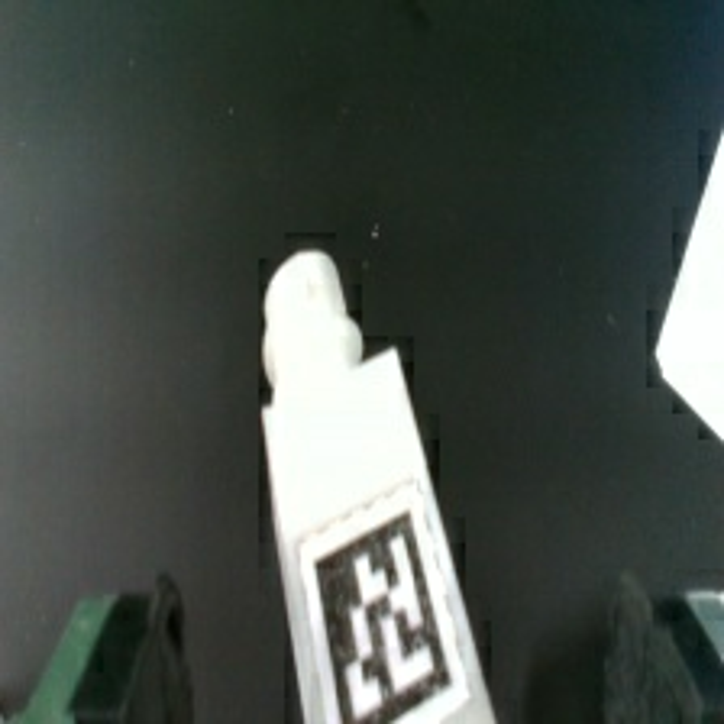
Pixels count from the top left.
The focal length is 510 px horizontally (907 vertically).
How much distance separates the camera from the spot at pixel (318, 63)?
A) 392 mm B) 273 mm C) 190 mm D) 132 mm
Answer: C
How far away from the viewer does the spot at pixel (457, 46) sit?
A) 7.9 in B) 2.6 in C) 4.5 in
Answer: A
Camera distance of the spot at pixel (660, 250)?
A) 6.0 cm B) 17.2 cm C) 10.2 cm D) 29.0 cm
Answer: B
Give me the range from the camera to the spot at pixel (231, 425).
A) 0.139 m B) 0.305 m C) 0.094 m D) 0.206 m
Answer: A
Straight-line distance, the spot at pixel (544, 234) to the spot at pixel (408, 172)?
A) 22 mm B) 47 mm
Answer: B
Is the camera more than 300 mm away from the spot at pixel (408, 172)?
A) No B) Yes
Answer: A
